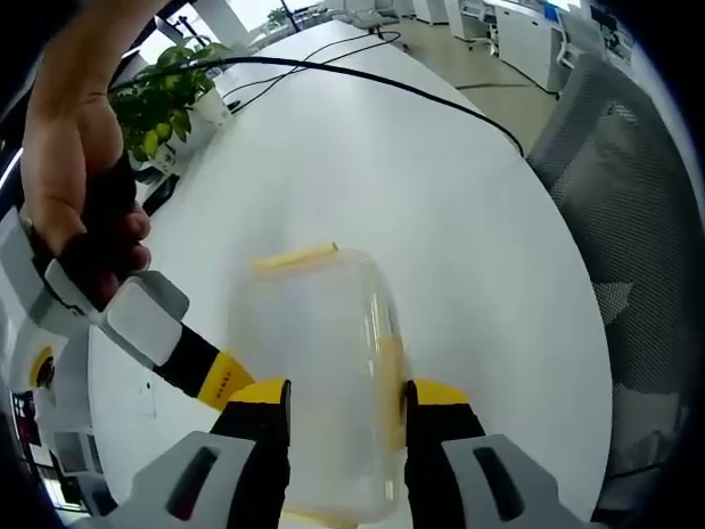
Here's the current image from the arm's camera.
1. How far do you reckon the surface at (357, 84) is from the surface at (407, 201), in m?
approximately 0.313m
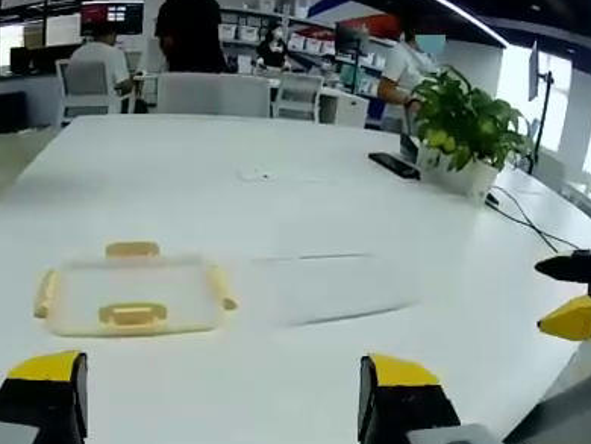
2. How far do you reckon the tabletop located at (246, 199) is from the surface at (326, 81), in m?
approximately 4.481m
